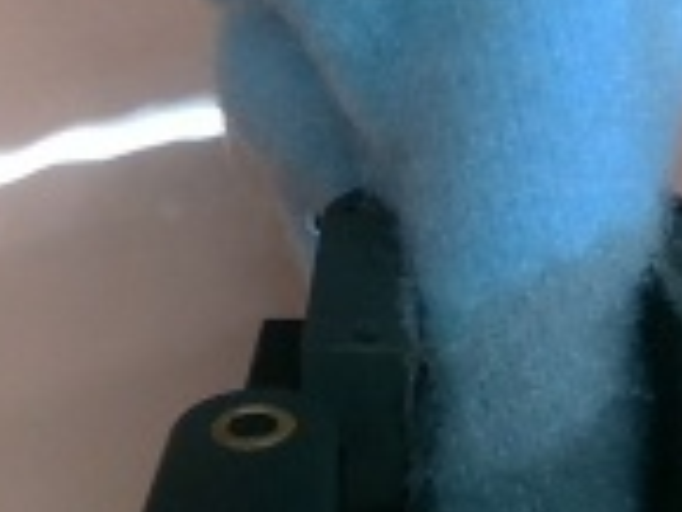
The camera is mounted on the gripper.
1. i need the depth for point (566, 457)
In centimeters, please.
~7.8 cm
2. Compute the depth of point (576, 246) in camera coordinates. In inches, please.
~3.2 in
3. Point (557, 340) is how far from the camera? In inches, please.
~3.1 in
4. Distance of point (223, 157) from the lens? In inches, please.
~6.9 in
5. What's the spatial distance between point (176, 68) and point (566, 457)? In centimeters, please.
~12.0 cm
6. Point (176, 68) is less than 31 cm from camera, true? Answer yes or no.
yes
